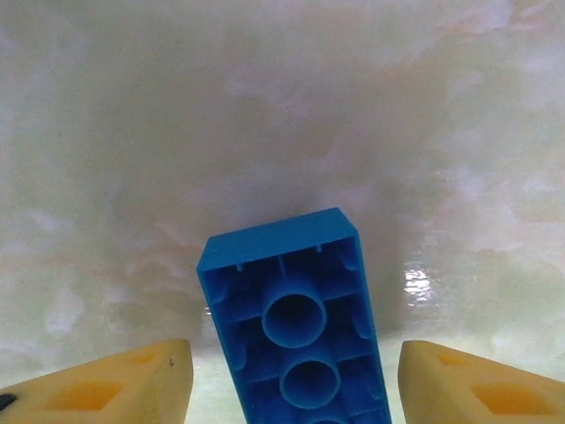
How far does the blue brick seen at (285, 274) lie from the point of view of this shot? 8.0 cm.
How far does the desk seen at (124, 127) lie from the point of view of this shot? 8.8 cm.
How far does the point at (152, 176) lie from the point of view of this shot? 9.1 cm.
